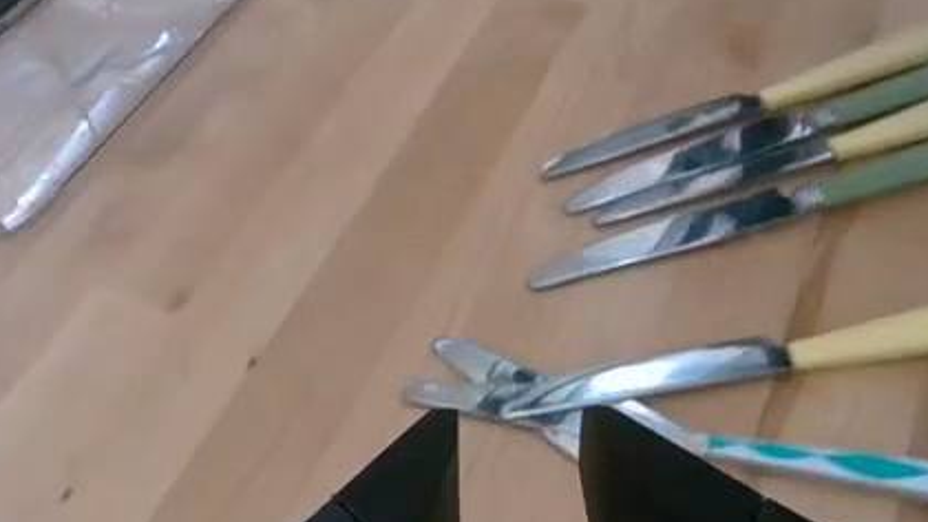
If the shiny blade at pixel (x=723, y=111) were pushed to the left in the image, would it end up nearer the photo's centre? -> yes
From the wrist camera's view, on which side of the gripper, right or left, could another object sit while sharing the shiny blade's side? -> right
